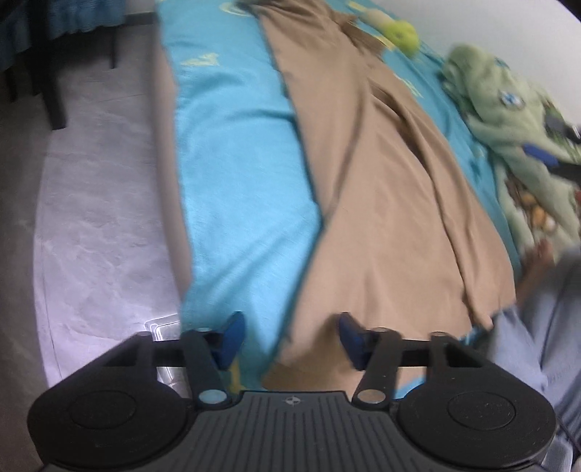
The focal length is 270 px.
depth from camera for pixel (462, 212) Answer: approximately 0.29 meters
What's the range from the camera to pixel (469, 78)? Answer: approximately 0.46 meters
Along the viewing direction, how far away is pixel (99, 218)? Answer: approximately 0.50 meters
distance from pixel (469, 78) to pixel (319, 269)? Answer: approximately 0.67 meters
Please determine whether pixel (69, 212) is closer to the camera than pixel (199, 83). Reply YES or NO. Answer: NO
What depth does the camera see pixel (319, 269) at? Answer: approximately 0.18 meters
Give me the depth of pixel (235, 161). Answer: approximately 0.21 meters
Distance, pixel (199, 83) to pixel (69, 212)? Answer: approximately 0.51 meters
